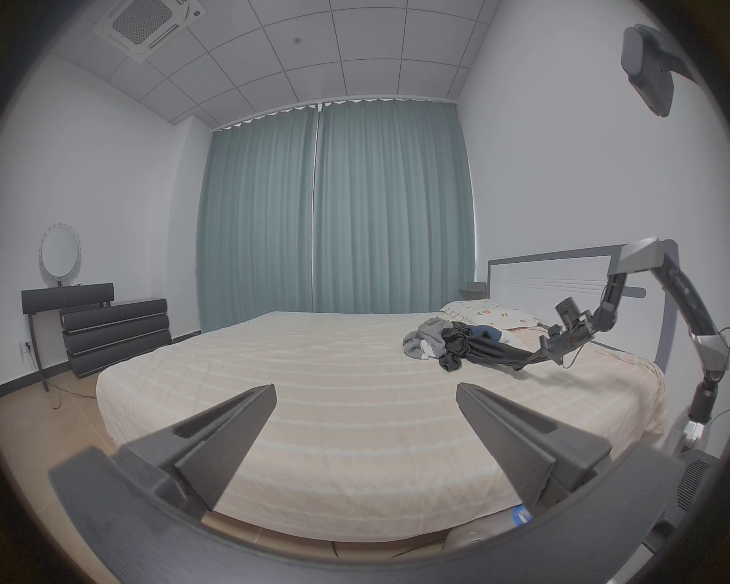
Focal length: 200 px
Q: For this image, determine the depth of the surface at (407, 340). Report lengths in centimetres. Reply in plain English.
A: Along the camera's viewing axis, the surface at (407, 340) is 84.2 cm out.
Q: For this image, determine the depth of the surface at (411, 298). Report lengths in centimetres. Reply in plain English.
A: Along the camera's viewing axis, the surface at (411, 298) is 194.9 cm out.
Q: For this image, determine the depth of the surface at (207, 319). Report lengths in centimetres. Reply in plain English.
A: Along the camera's viewing axis, the surface at (207, 319) is 212.9 cm out.
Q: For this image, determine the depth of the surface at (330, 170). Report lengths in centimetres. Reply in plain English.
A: Along the camera's viewing axis, the surface at (330, 170) is 188.2 cm out.
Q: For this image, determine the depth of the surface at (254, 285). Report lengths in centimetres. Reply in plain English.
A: Along the camera's viewing axis, the surface at (254, 285) is 204.0 cm out.
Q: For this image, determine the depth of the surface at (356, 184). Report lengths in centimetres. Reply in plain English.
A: Along the camera's viewing axis, the surface at (356, 184) is 188.4 cm out.
